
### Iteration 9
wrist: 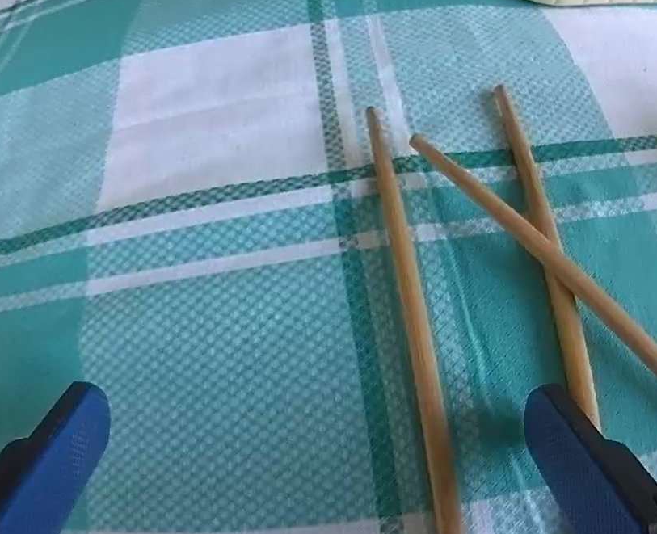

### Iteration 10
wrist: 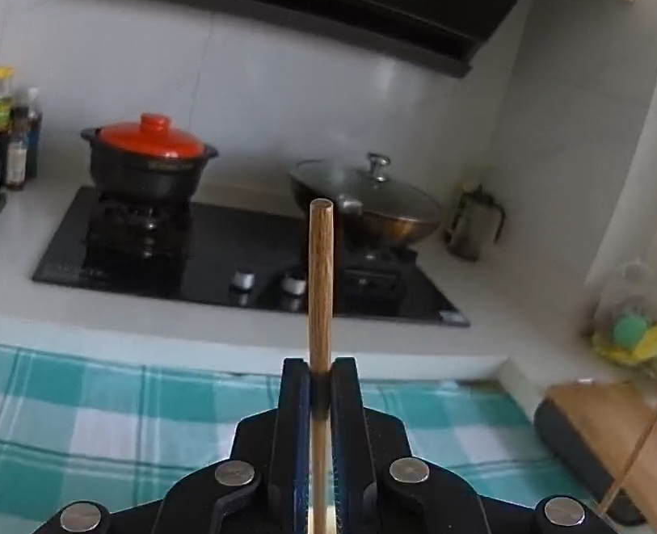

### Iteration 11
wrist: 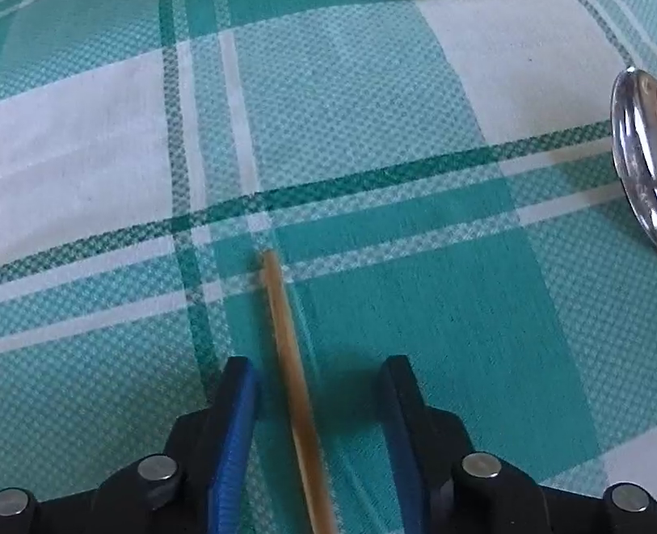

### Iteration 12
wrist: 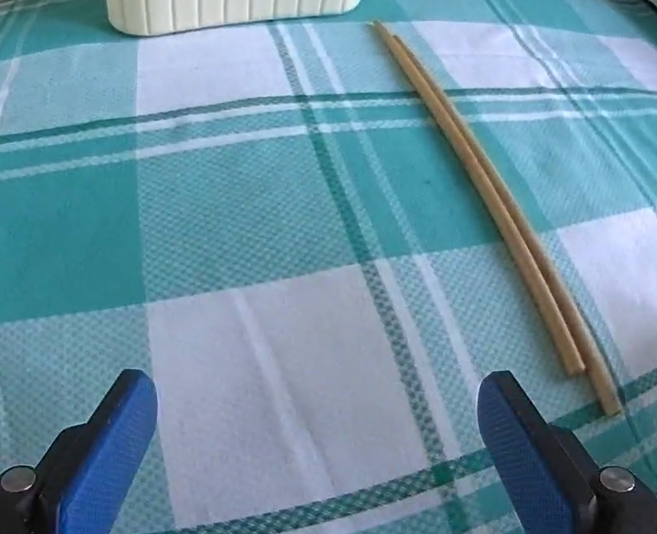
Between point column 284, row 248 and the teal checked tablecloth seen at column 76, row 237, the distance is 7.7 centimeters.
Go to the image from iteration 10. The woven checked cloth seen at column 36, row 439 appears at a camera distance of 46.0 centimeters.
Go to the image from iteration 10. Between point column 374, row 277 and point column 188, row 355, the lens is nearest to point column 188, row 355.
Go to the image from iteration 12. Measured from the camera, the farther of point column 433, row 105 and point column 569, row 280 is point column 433, row 105.
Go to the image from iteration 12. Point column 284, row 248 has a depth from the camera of 17.7 centimeters.
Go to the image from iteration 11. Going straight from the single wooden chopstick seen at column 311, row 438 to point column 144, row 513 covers 5.8 centimeters.
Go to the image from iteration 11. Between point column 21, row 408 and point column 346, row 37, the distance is 16.1 centimeters.
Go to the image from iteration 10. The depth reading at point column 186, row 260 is 81.5 centimeters.
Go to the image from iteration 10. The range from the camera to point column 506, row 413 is 75.7 centimeters.
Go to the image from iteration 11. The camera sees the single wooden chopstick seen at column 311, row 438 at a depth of 11.9 centimeters.
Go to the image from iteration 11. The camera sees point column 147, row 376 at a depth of 12.5 centimeters.
